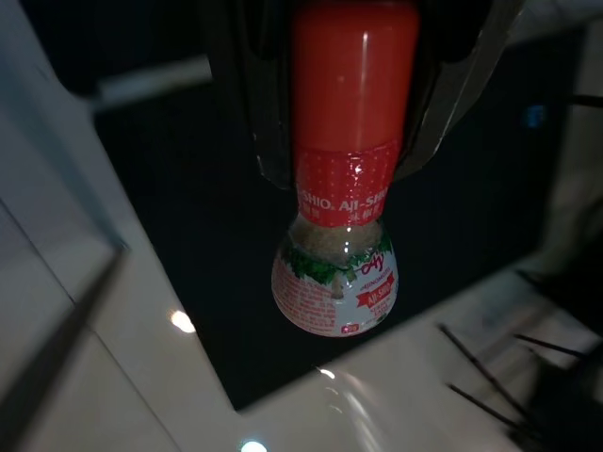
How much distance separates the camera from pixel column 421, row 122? It's 7.3 centimeters away.
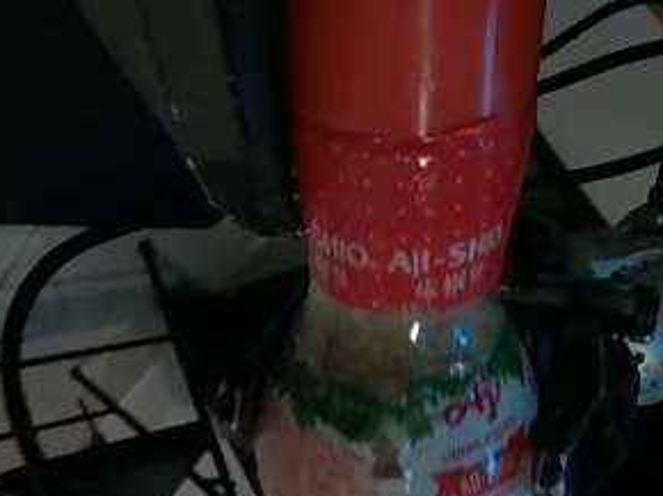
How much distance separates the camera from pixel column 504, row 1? It's 8.5 centimeters away.
